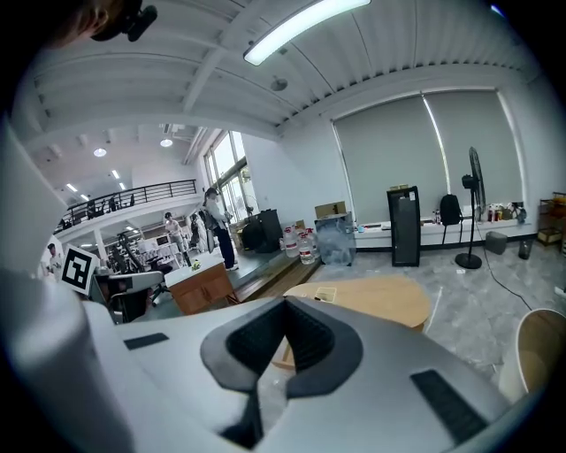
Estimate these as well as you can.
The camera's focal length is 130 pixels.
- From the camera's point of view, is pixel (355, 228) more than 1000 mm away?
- Yes.
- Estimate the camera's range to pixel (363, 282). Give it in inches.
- Roughly 35.8 in.
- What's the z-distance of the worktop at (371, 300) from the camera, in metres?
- The depth is 0.711 m.
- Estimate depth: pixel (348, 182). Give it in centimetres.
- That's 226.1 cm.
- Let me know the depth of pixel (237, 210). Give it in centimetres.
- 489.6 cm.
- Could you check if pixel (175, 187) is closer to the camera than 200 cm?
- No.
